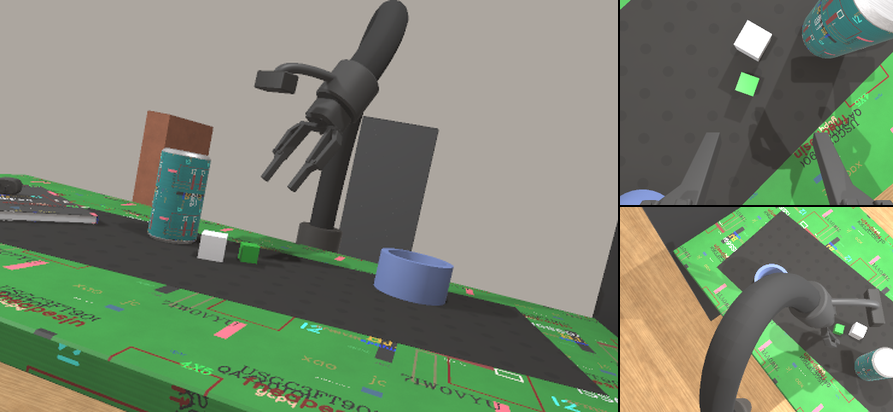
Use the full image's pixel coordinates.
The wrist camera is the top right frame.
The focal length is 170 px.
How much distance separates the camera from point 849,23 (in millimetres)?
110

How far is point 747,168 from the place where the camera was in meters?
0.230

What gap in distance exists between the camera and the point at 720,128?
22.5cm

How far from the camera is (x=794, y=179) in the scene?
0.232m

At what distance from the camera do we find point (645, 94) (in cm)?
22.1

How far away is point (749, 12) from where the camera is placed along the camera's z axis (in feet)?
0.678

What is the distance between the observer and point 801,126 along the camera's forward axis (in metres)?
0.223

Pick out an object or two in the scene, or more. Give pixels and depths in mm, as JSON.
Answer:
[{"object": "block", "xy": [753, 41], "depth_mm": 181}]

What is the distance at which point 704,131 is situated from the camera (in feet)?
0.740

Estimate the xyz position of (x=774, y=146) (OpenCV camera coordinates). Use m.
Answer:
(0.024, 0.053, 0.227)
